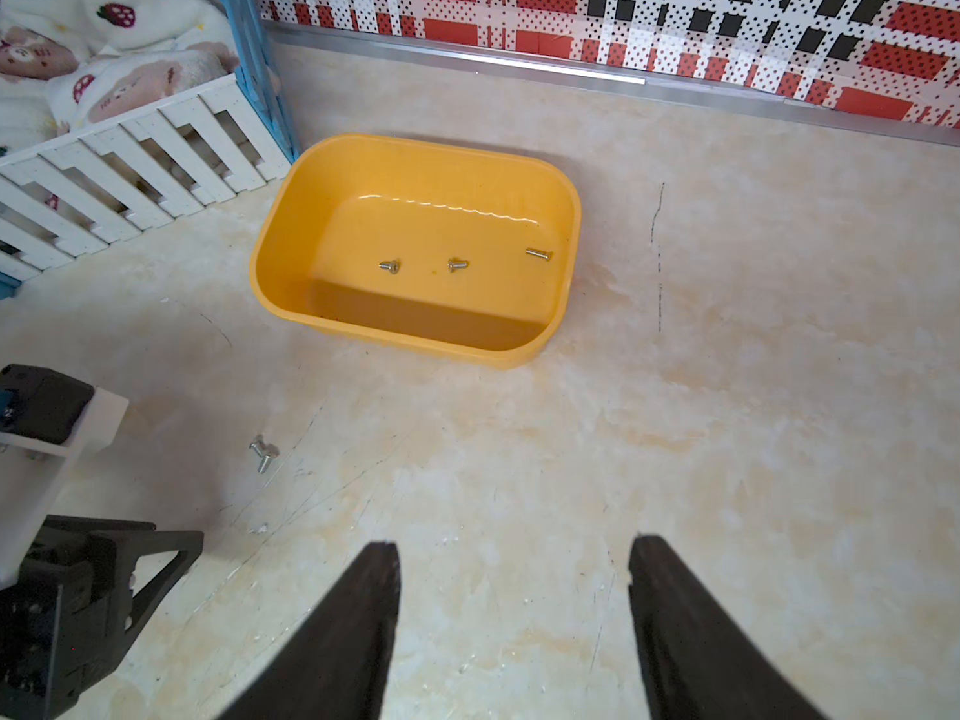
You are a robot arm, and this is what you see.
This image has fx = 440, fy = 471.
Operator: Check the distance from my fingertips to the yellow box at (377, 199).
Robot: approx. 0.388 meters
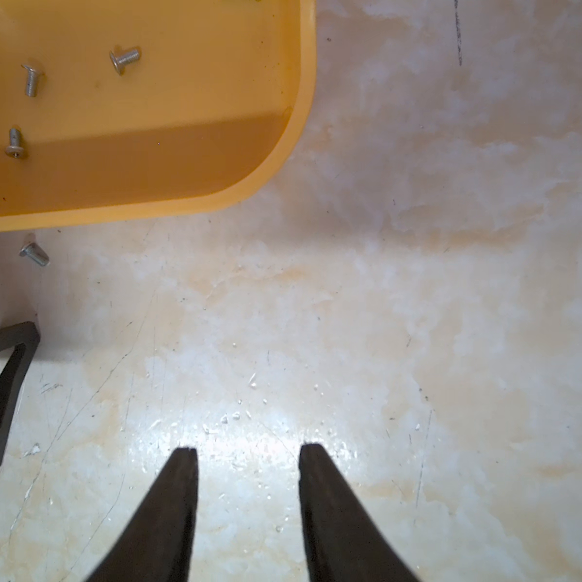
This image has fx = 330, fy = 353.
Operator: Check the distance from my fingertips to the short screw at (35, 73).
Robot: approx. 0.235 meters
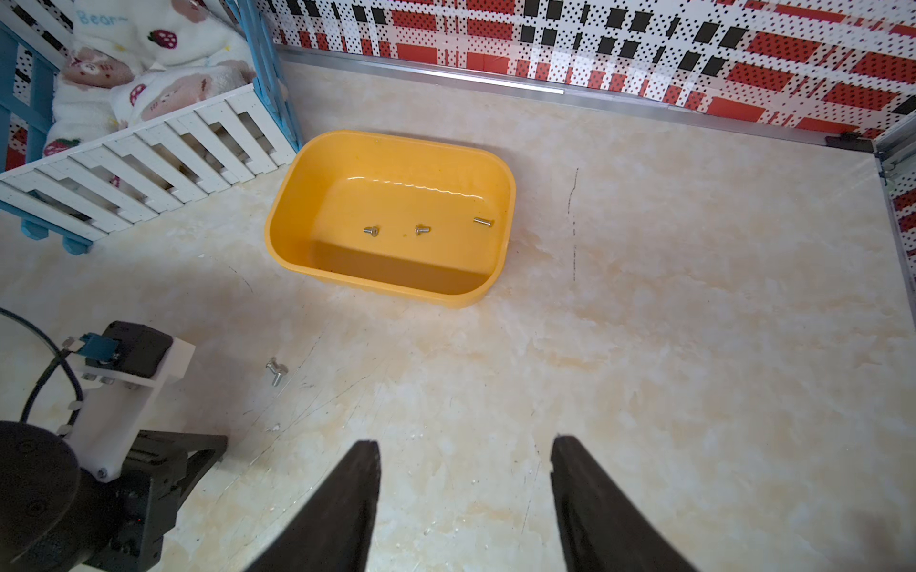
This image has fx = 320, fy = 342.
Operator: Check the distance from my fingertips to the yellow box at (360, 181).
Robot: approx. 0.384 meters
